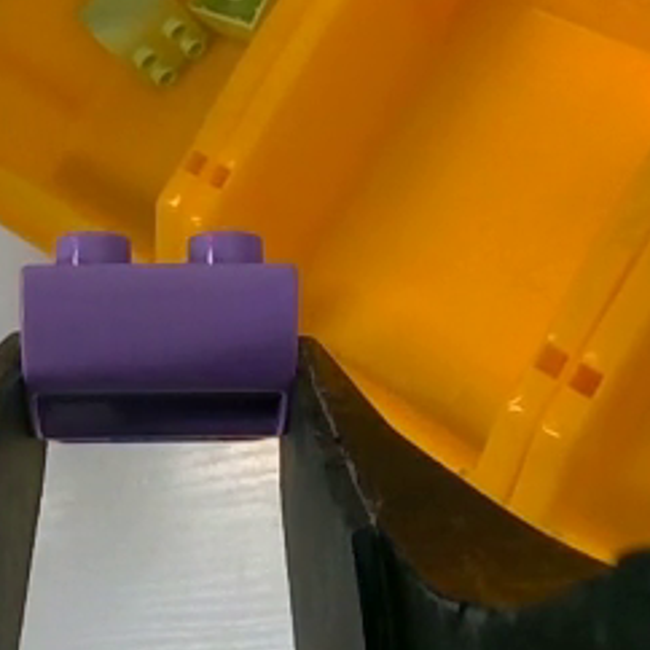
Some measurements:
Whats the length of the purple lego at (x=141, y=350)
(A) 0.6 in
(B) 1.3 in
(B) 1.3 in
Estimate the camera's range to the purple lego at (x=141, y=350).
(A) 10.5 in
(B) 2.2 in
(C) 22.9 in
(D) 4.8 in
(D) 4.8 in
